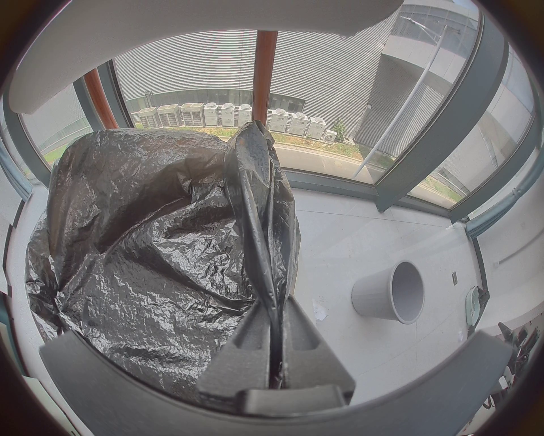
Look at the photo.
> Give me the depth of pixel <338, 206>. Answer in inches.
29.9 in.
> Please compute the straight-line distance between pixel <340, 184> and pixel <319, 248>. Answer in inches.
15.6 in.
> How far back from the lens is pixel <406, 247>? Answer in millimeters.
715 mm.
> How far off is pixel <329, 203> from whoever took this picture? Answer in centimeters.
75.8 cm.
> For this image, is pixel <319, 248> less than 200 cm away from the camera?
Yes.
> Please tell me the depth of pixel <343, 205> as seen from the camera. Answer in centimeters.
77.1 cm.
